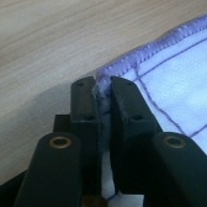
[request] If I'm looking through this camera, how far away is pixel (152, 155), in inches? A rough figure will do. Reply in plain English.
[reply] From the viewpoint of this photo, pixel (152, 155) is 3 in away.
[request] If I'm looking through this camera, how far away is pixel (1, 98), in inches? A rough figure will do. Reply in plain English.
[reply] From the viewpoint of this photo, pixel (1, 98) is 4 in away.
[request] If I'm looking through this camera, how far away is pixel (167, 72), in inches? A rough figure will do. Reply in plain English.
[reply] From the viewpoint of this photo, pixel (167, 72) is 4 in away.
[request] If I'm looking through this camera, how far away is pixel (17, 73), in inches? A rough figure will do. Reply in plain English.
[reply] From the viewpoint of this photo, pixel (17, 73) is 4 in away.
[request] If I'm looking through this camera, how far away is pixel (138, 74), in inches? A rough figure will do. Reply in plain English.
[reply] From the viewpoint of this photo, pixel (138, 74) is 4 in away.
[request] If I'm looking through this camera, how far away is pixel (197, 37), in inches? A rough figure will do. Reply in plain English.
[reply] From the viewpoint of this photo, pixel (197, 37) is 5 in away.
